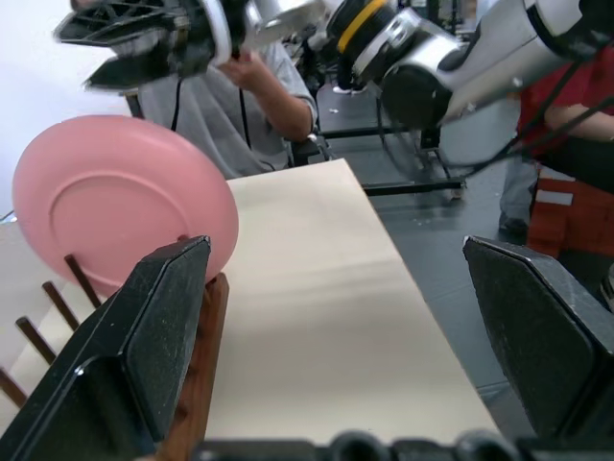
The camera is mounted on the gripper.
### Please estimate how far pixel (x=196, y=230) lies from pixel (x=260, y=112). (Unit: cm) Digits only.
64.4

### How far away does pixel (x=311, y=278) sit from the point where this was shot, in cm? Digits only.
40.3

### Which lies at the greater depth: pixel (x=260, y=112) or pixel (x=196, y=230)?
pixel (x=260, y=112)

